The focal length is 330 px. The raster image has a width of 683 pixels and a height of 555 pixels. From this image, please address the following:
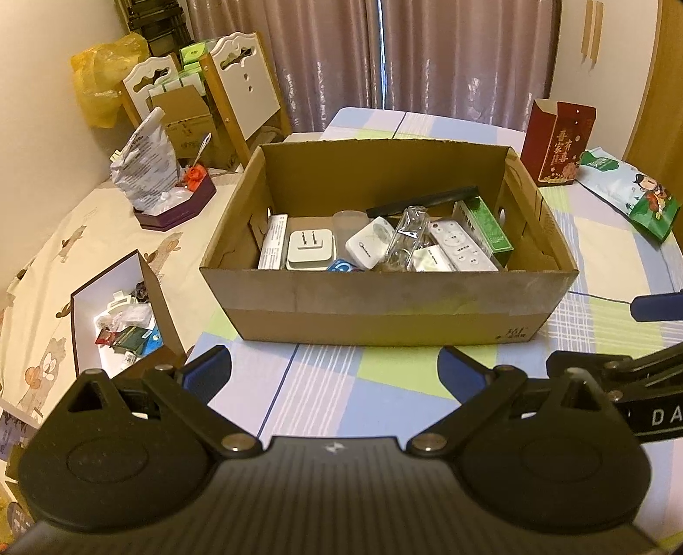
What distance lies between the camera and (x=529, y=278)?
0.773 ft

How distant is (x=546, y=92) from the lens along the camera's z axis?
109.8 centimetres

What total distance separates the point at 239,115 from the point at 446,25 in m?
0.997

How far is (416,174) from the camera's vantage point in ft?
1.325

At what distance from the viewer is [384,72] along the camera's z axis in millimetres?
1311

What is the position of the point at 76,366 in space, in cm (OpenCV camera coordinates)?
(-57.7, 20.0, 51.4)

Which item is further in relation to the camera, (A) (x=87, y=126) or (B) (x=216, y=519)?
(A) (x=87, y=126)

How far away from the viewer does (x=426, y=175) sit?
1.322 ft

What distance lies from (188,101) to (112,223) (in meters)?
0.535

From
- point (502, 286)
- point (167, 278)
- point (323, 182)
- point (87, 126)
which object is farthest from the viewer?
point (87, 126)

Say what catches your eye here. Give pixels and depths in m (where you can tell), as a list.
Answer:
- green carton [483, 225]: 0.366 m
- clear plastic bottle [407, 236]
- black bar [424, 202]: 0.394 m
- cardboard box [387, 306]: 0.276 m
- white remote [461, 252]: 0.365 m
- white plug adapter [309, 249]: 0.398 m

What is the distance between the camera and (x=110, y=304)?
71.8 cm

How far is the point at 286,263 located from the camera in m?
0.402

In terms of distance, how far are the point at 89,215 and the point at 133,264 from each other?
674 millimetres

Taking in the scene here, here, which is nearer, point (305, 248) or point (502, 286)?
point (502, 286)

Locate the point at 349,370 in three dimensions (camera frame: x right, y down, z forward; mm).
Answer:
(8, 96, 325)

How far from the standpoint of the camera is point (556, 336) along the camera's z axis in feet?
1.056

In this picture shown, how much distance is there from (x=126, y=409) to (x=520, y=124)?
1.735m
